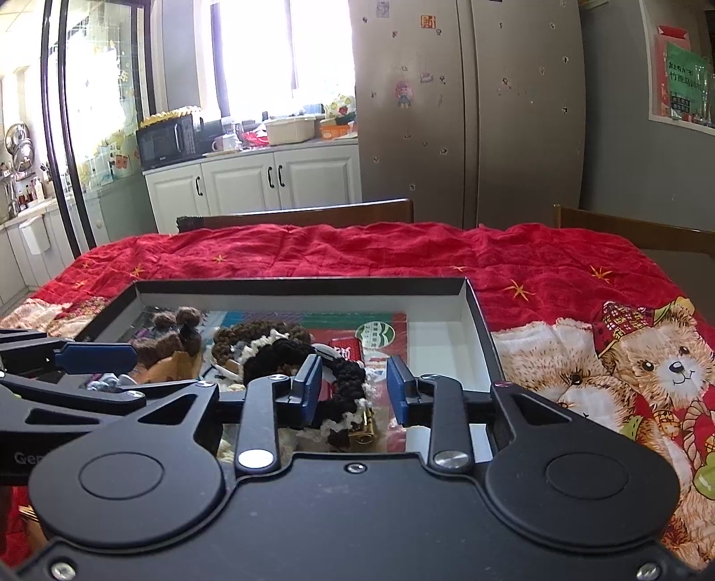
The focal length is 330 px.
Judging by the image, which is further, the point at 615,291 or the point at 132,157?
the point at 132,157

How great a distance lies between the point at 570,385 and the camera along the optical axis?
0.185m

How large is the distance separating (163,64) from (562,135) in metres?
2.419

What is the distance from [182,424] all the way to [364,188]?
1242 mm

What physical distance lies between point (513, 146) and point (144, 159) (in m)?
2.003

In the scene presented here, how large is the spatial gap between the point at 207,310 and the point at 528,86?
4.147 ft

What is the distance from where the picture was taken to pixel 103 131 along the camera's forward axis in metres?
1.440

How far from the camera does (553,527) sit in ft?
0.109

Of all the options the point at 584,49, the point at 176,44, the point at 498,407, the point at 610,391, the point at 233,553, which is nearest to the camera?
the point at 233,553

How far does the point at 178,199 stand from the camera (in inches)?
68.47

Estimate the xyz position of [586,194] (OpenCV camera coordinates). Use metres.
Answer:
(0.982, -0.372, 1.138)

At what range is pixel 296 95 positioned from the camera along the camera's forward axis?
1.819 metres

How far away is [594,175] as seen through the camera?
1054 millimetres

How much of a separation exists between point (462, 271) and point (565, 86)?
45.65 inches

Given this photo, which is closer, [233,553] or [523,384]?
[233,553]

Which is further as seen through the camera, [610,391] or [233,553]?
[610,391]

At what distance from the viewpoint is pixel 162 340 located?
0.208 metres

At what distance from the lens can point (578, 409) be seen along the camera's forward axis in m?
0.166

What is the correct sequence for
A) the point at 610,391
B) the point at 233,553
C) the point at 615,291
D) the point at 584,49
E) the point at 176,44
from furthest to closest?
the point at 176,44 → the point at 584,49 → the point at 615,291 → the point at 610,391 → the point at 233,553

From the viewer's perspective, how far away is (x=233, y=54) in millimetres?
1712

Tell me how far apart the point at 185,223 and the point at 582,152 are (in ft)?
4.496

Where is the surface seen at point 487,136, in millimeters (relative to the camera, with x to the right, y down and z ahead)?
(485, -531, 1076)

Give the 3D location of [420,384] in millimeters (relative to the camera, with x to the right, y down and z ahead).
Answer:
(20, 32, 100)
